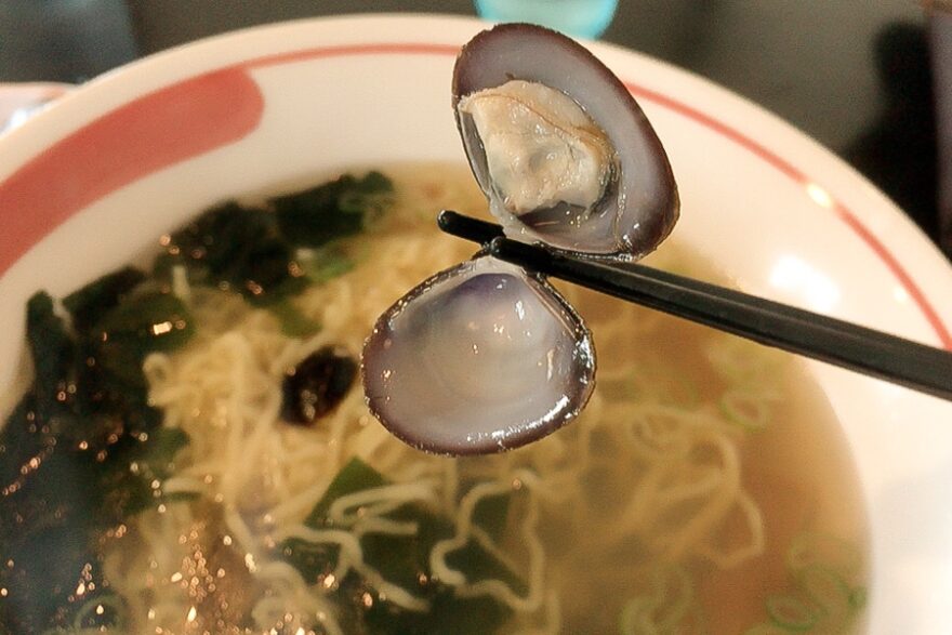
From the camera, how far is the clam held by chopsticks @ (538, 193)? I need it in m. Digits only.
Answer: 0.150
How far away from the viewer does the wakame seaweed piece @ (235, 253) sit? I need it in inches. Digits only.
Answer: 8.8
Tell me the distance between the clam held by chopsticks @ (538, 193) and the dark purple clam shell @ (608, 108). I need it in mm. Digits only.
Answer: 13
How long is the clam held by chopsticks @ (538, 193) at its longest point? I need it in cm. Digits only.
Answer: 5.2
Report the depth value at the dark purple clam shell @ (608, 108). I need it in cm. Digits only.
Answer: 15.0
